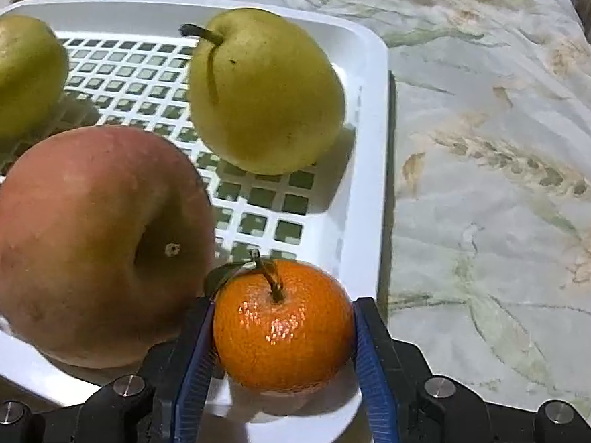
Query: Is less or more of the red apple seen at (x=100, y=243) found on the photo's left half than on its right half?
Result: More
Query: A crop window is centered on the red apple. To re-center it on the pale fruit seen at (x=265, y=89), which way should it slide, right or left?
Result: Right
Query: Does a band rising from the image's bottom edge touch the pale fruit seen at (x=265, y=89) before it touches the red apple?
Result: No
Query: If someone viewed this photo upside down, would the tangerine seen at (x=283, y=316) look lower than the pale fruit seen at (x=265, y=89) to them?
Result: No
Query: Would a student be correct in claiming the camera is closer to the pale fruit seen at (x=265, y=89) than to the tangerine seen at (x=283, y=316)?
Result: No
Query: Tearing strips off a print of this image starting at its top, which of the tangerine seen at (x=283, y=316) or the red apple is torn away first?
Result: The red apple
